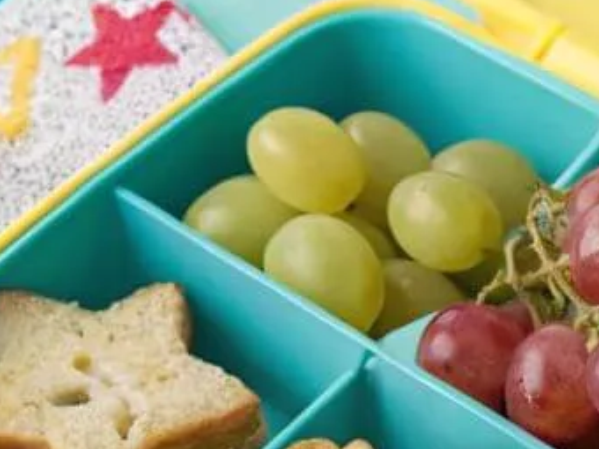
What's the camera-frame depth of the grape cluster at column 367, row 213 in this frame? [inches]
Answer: 23.1
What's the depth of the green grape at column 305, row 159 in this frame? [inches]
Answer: 22.2
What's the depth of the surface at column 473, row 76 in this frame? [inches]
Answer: 23.4
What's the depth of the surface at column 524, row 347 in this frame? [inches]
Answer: 20.8
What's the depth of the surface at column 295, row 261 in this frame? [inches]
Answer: 21.9
